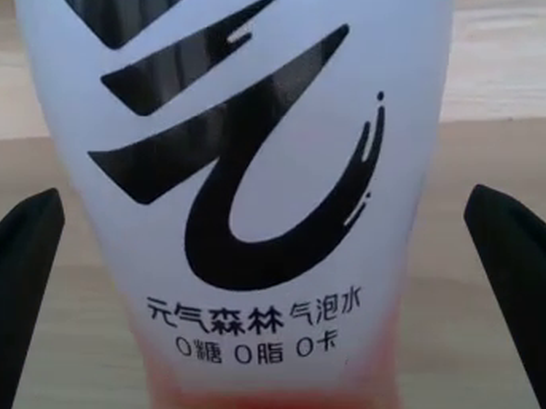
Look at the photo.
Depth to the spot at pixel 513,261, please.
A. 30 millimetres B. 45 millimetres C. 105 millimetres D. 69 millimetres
C
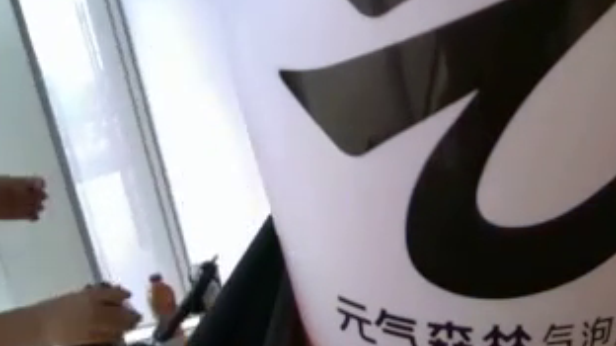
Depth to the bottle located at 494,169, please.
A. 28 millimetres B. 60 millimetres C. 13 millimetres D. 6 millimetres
B
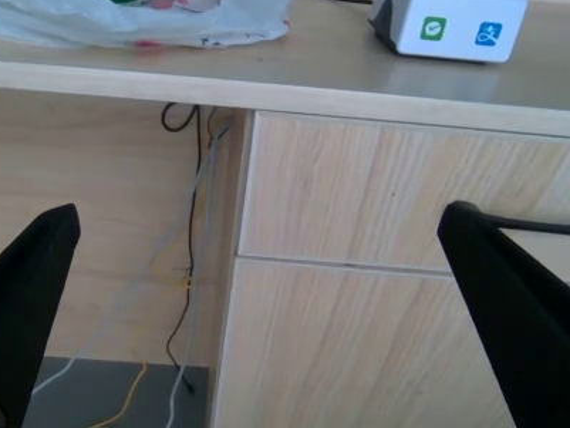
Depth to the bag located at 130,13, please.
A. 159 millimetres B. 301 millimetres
B
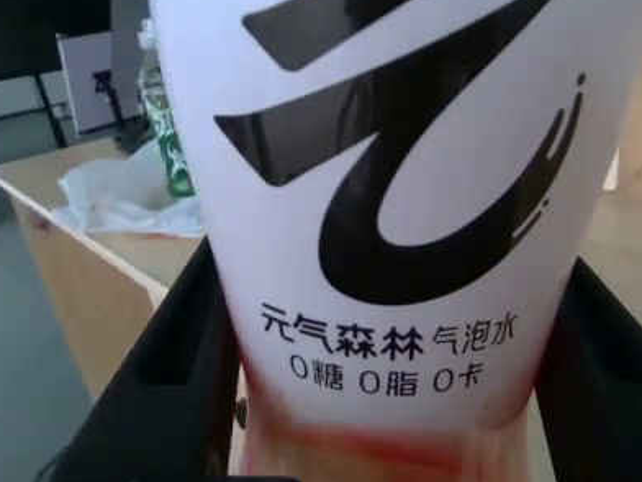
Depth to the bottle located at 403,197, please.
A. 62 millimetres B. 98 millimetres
A
